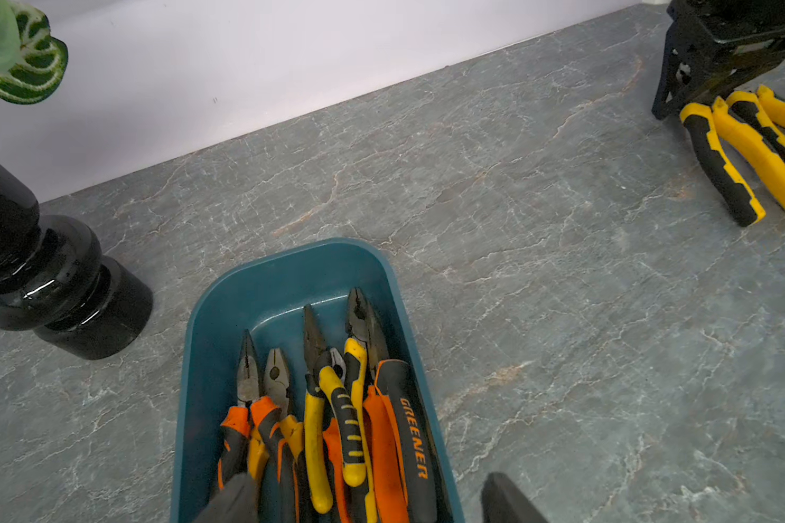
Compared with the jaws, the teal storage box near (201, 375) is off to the left.
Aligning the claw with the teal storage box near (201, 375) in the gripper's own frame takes 12 centimetres to the left and 8 centimetres down.
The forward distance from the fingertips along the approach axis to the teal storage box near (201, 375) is 15 centimetres.
